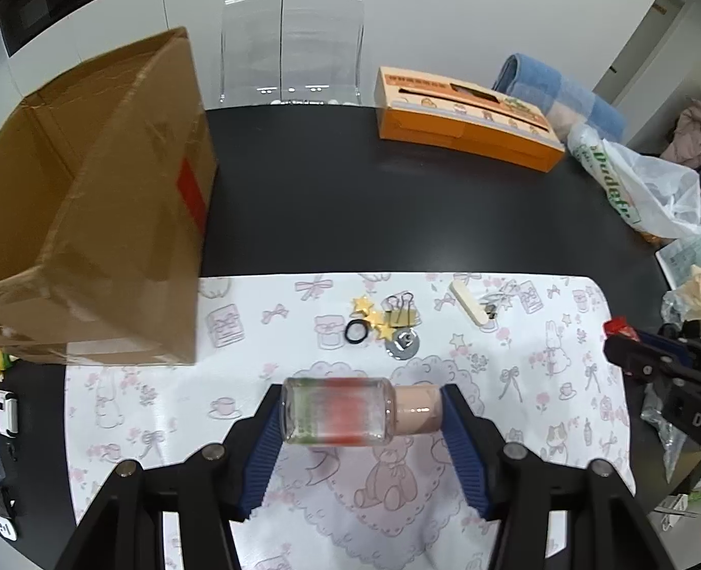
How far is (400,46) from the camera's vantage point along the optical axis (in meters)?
0.958

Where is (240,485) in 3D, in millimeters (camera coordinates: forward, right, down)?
(65, -29, 51)

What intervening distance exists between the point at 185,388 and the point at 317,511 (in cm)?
18.6

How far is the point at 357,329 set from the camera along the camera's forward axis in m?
0.331

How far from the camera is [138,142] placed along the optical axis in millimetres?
172

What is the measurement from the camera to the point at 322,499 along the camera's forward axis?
25.6cm

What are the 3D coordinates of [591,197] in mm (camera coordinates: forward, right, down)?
(503, 507, -199)

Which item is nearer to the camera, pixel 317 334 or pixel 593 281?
pixel 317 334

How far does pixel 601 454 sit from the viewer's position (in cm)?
29.4

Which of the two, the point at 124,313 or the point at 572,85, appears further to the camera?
the point at 572,85

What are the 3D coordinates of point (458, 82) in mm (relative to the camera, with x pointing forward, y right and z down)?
(463, 191, -374)

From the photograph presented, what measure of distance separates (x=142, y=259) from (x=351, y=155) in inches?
13.17

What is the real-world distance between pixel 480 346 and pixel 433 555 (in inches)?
9.93

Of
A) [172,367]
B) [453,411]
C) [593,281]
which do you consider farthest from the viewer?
[593,281]

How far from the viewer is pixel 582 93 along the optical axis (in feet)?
1.788

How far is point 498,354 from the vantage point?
33.9 cm

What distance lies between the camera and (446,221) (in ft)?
1.336

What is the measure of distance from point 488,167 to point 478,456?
1.674 ft

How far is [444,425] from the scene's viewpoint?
10.4cm

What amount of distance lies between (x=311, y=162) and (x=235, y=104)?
0.705 m

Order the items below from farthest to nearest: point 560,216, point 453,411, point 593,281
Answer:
1. point 560,216
2. point 593,281
3. point 453,411

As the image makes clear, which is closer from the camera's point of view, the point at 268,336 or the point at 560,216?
the point at 268,336

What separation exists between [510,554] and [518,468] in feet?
0.092
